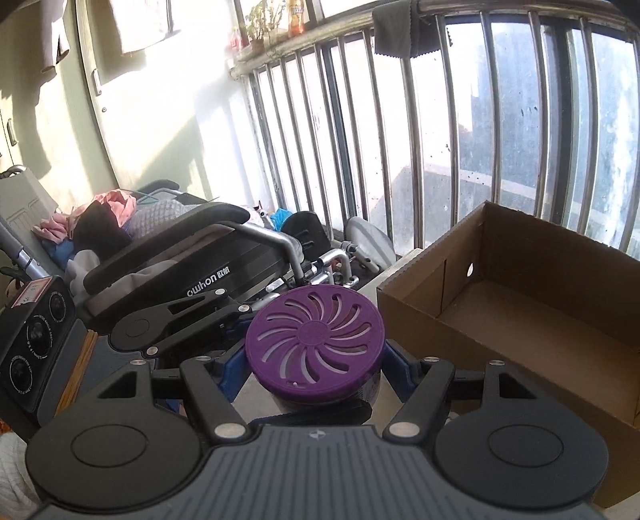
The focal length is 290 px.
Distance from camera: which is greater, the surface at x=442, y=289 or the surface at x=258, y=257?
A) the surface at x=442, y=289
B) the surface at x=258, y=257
B
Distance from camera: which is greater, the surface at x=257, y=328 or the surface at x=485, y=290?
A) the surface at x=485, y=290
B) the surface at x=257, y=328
A
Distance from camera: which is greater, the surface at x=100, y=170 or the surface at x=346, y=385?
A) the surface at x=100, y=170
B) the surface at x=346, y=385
A
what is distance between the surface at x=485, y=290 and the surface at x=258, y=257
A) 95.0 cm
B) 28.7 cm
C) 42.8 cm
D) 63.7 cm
C
